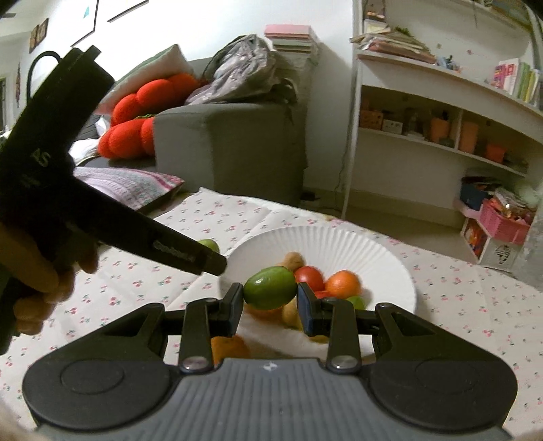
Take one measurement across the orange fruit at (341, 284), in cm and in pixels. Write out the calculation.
True size ~ 3.7 cm
Endpoints: (325, 290), (359, 279)
Size in pixels = sqrt((359 - 325)**2 + (290 - 279)**2) = 36 px
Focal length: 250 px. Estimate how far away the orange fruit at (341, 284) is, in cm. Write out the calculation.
Depth = focal length * true size / size in pixels = 250 * 3.7 / 36 = 25.7 cm
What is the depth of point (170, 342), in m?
0.22
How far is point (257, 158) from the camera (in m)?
0.68
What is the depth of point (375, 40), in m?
0.58
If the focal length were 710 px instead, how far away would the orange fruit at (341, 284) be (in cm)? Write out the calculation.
Depth = focal length * true size / size in pixels = 710 * 3.7 / 36 = 73.0 cm
